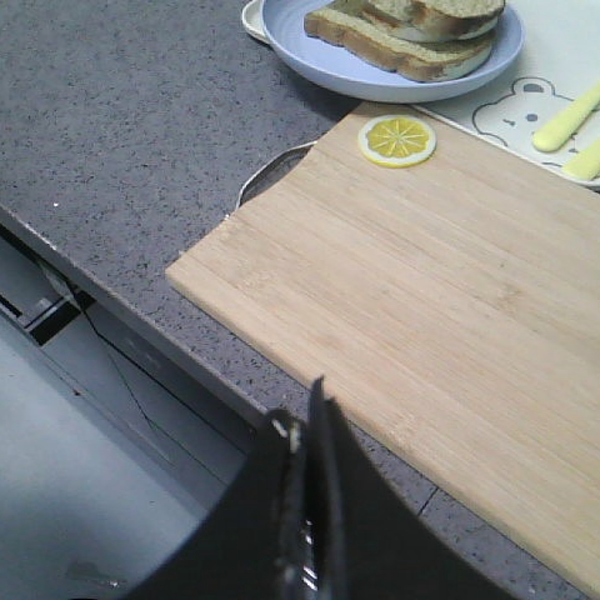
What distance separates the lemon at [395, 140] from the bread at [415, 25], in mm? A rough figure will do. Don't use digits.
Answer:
Ninety-nine millimetres
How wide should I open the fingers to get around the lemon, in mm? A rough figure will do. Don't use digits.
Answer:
Fifty-eight millimetres
